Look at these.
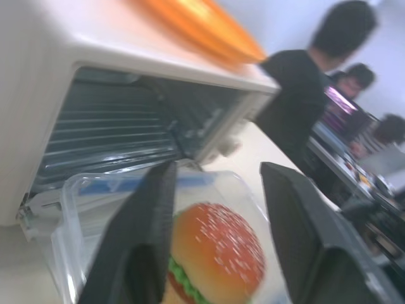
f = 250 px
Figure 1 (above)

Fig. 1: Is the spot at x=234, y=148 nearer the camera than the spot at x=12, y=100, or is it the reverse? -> the spot at x=12, y=100
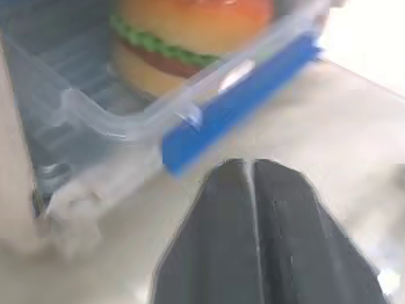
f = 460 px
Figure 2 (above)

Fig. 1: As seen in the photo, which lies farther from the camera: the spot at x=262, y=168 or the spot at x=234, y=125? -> the spot at x=234, y=125
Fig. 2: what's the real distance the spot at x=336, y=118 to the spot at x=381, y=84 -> 70 mm
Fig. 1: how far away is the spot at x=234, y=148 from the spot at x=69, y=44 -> 304 mm
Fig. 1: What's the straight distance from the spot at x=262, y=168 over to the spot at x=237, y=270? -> 113 mm
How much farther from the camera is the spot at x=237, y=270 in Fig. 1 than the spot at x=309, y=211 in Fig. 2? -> 109 mm
